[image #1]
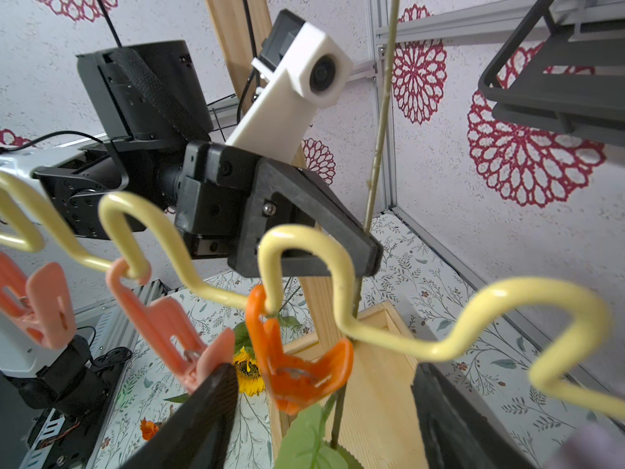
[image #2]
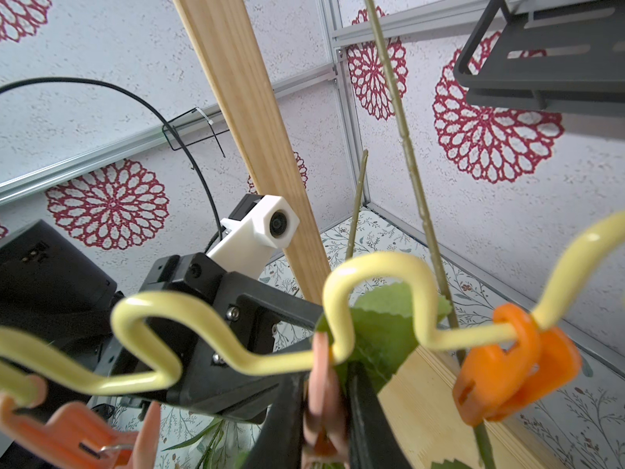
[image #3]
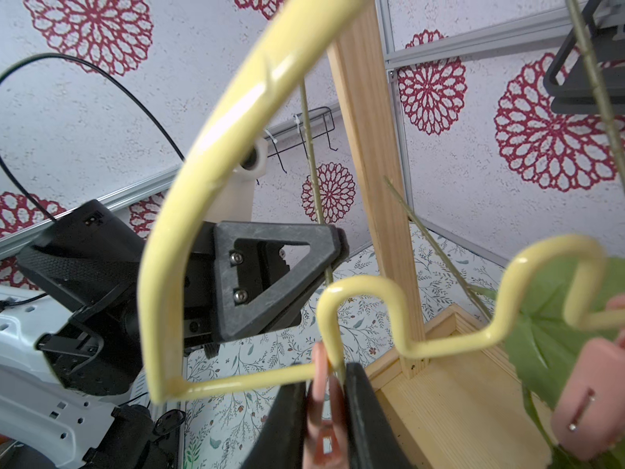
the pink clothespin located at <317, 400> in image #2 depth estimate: 7.9 cm
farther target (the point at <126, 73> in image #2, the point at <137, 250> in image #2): the point at <137, 250> in image #2
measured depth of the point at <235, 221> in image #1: 15.3 cm
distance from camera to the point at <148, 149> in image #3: 55.7 cm
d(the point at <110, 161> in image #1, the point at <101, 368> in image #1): 55.0 cm
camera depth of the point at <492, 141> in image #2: 40.4 cm
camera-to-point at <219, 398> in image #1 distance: 8.3 cm
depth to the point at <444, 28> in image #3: 49.4 cm
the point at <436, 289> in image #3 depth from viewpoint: 57.3 cm
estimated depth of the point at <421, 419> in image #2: 35.9 cm
